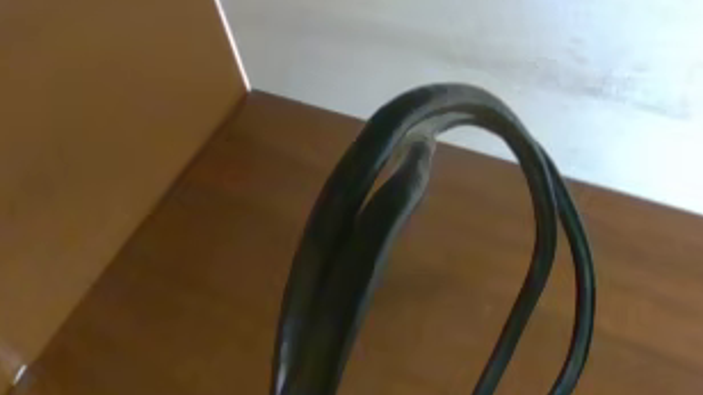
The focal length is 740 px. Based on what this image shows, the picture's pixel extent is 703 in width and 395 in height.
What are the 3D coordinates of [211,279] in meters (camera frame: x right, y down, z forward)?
(-0.144, 0.083, 0.749)

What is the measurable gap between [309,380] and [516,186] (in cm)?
71.0

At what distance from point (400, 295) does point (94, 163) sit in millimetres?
329

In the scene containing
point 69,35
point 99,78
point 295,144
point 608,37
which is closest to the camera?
point 608,37

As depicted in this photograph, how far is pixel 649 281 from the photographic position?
26.84 inches

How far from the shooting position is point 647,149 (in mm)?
688

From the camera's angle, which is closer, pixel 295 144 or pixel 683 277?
pixel 683 277

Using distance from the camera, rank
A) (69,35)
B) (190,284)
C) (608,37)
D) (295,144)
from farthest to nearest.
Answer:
(295,144)
(190,284)
(69,35)
(608,37)

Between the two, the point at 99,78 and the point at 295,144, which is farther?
the point at 295,144

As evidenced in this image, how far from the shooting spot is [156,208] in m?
0.821

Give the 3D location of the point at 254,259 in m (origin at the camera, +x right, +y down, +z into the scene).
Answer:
(-0.101, 0.063, 0.758)

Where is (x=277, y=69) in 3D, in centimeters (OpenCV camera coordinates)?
(-8.9, -15.0, 86.7)

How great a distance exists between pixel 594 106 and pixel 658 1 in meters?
0.128

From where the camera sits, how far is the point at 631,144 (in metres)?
0.692

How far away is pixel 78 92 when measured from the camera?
2.249 feet

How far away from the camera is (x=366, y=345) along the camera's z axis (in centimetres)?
67.9

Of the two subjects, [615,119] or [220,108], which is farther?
[220,108]

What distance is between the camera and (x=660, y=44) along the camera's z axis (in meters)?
0.597

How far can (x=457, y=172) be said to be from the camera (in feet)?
2.593

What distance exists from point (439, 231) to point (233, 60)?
13.00 inches

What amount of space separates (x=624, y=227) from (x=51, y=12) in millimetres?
563

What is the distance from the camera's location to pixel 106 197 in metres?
0.753
